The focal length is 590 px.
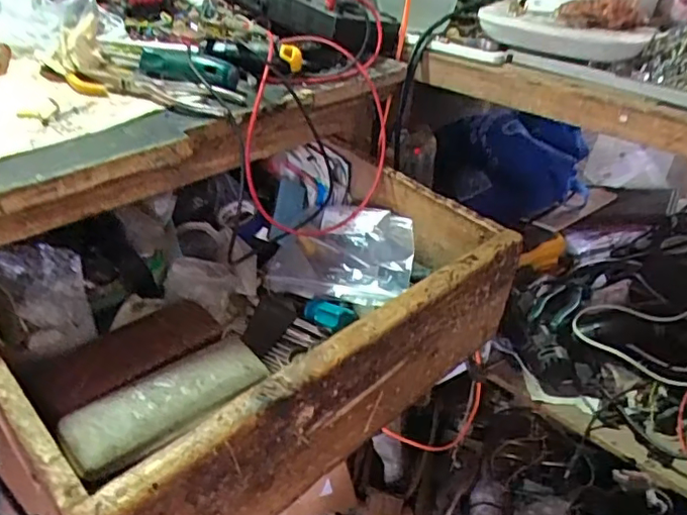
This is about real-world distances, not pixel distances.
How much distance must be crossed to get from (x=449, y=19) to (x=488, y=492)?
71.4cm

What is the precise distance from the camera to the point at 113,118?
0.464 meters

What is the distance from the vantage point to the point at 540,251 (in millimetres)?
903

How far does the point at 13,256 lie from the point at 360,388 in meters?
0.288

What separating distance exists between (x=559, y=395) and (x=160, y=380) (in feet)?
1.726

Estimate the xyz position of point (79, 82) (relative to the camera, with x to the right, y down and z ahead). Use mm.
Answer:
(-227, -151, 508)

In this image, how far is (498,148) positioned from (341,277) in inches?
17.04

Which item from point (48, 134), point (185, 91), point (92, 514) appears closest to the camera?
point (92, 514)

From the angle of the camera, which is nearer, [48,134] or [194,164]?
[48,134]

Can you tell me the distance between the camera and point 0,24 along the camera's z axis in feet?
1.852

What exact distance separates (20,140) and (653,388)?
2.421 feet

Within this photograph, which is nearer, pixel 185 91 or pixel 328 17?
pixel 185 91

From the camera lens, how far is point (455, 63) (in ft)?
2.034

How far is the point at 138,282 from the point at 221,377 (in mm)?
142

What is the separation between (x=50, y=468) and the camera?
319 mm

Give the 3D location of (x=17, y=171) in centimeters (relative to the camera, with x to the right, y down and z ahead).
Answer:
(-21.2, -5.6, 38.5)

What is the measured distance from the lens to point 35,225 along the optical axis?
0.450 meters

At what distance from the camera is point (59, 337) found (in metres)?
0.455

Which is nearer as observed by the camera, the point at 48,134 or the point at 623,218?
the point at 48,134

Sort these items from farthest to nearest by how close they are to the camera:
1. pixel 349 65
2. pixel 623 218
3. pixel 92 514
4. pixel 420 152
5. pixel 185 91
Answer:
pixel 623 218 > pixel 420 152 > pixel 349 65 > pixel 185 91 > pixel 92 514

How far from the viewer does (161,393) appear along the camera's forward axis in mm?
429

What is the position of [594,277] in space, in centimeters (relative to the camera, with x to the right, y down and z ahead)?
(36.0, 2.8, 84.7)

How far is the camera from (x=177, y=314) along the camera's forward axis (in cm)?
50.5
